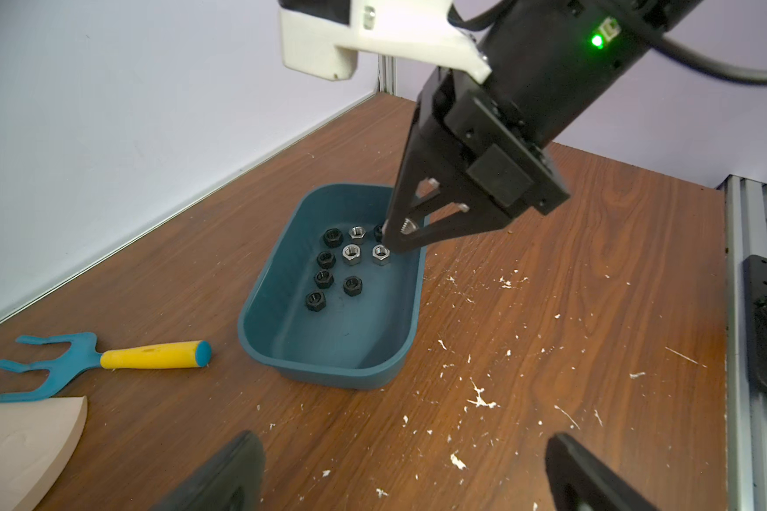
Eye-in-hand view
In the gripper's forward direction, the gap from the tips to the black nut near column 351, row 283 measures 26.0 cm.
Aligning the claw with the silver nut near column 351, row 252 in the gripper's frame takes 6.6 cm left and 7.3 cm down.
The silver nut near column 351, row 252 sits 32.2 cm from the gripper's fingertips.
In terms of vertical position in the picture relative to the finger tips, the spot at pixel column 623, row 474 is further down.
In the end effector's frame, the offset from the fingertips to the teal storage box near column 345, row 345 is 6.0 cm left, 12.5 cm down and 19.1 cm forward.
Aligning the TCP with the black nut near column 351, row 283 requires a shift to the left.
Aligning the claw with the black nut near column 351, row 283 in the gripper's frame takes 6.1 cm left and 9.2 cm down.
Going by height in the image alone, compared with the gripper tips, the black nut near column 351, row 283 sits higher.
